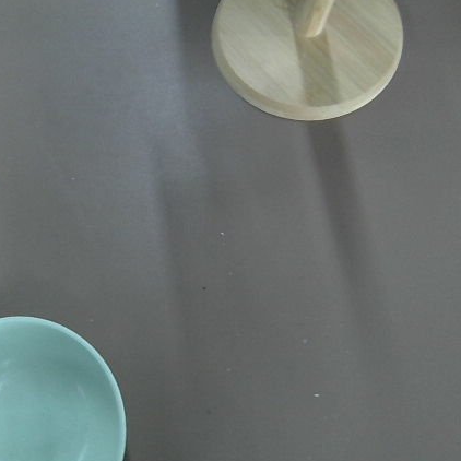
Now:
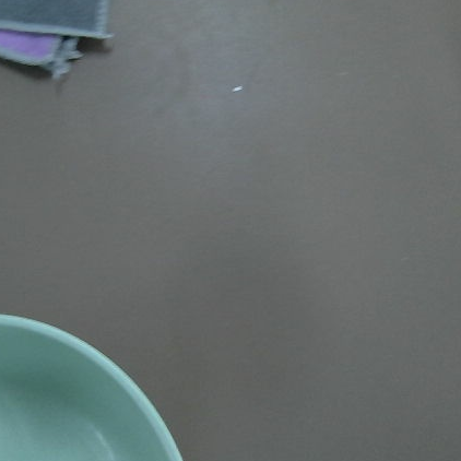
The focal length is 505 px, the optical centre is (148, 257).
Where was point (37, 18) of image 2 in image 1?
out of view
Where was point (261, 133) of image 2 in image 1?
[8, 220]
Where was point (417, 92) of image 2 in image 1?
[124, 198]
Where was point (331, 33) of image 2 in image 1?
[70, 150]
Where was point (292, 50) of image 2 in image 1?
[40, 160]
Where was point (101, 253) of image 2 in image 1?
out of view
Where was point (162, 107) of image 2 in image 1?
out of view
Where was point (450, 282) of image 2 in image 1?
[124, 341]
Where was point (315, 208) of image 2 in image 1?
[36, 278]
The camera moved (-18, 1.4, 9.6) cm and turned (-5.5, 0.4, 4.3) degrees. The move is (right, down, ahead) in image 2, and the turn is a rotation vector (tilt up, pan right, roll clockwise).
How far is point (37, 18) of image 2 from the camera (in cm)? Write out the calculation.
In image 1: out of view, so can't triangulate
Depth by eye: about 30.3 cm
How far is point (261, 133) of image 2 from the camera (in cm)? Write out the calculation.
In image 1: (8, 220)
Lens distortion: small
With the camera's turn undone = (8, 220) rotated by (5.5, -0.4, -4.3) degrees = (-2, 182)
Shift in x = -2 - 261 = -263 px
Pixels from centre = -2 - 148 = -150 px
Depth = (focal length * move right - pixels from centre * move ahead) / shift = (505 * (-18) - (-150) * 9.6) / (-263) = (-9090 - (-1440)) / (-263) = -7650 / (-263) = 29.1 cm
